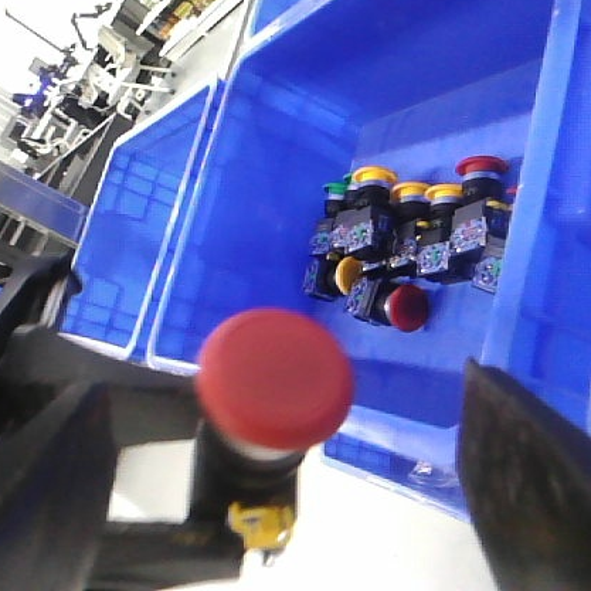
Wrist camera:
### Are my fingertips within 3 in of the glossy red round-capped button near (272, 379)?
Yes

